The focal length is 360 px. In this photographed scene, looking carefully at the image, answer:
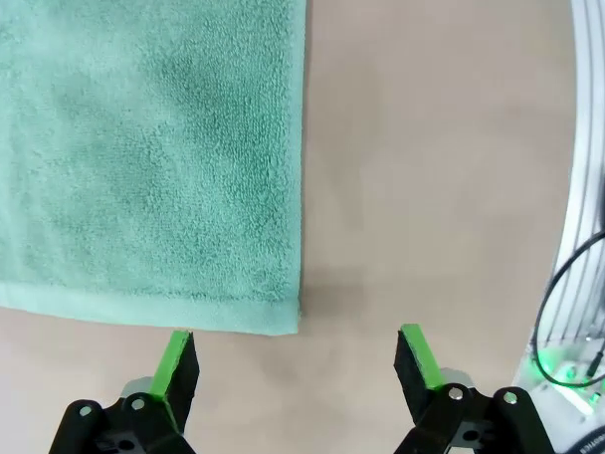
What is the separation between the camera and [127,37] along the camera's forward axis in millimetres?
146

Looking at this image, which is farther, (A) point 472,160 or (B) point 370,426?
(B) point 370,426

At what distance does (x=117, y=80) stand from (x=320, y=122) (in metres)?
0.102

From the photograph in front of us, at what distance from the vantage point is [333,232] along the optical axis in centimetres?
17.6

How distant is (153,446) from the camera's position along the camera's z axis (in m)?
0.074

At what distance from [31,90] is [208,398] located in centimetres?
20.7

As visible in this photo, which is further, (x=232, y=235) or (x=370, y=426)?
(x=370, y=426)

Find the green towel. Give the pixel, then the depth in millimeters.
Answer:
[139,141], 159 millimeters

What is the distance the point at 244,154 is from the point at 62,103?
104mm

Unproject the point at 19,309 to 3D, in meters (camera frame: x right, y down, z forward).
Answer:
(-0.181, 0.051, 0.176)

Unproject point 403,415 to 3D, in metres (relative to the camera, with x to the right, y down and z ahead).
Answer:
(0.066, 0.122, 0.207)

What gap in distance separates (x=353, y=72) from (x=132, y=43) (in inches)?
4.26

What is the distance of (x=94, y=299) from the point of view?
0.581ft

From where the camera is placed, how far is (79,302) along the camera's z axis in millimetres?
177

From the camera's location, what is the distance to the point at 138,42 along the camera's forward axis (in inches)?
5.79

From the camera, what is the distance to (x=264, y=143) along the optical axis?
6.42 inches

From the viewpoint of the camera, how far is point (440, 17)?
0.499 ft
